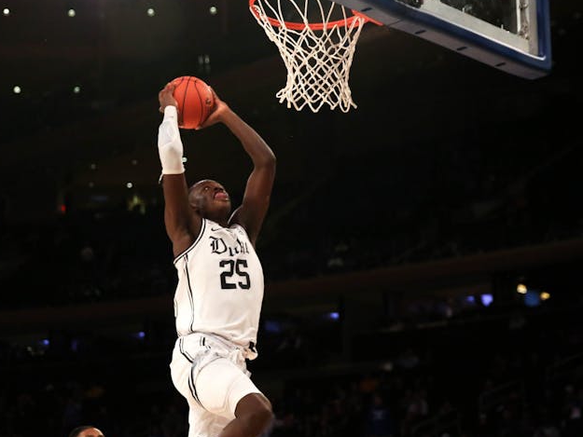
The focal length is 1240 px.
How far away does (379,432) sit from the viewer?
20393 mm

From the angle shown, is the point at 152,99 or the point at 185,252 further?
the point at 152,99

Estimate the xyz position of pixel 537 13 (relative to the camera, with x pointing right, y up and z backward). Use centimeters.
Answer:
(147, 123, -756)

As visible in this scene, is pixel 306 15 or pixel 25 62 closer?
pixel 306 15

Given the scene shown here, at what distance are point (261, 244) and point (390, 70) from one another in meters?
4.61

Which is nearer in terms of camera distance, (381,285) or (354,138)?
(381,285)

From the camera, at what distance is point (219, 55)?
86.3 feet

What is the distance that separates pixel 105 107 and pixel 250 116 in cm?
329

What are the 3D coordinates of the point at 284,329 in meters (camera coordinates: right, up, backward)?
(-0.14, -2.40, -26.85)

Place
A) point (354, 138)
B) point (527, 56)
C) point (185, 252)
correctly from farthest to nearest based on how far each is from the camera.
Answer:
1. point (354, 138)
2. point (527, 56)
3. point (185, 252)

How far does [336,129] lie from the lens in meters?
29.0

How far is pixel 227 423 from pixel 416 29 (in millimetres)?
2431

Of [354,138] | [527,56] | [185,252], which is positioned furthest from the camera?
[354,138]

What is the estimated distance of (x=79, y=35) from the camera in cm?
2833

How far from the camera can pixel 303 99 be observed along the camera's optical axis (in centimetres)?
771

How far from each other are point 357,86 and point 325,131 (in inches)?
64.3

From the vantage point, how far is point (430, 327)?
912 inches

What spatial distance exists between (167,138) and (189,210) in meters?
0.42

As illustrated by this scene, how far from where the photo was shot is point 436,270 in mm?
23064

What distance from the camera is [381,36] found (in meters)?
22.7

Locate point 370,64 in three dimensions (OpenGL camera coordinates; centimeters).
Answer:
(162, 315, -2569)

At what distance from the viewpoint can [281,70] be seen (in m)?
25.1

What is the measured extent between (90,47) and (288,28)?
69.2 ft
